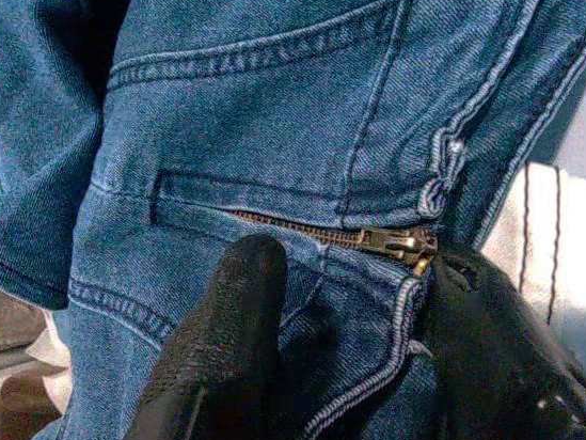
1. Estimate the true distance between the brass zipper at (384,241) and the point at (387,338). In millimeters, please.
about 22 millimeters
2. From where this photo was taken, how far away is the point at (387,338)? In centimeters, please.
about 9.0 centimeters
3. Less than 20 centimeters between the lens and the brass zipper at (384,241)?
yep
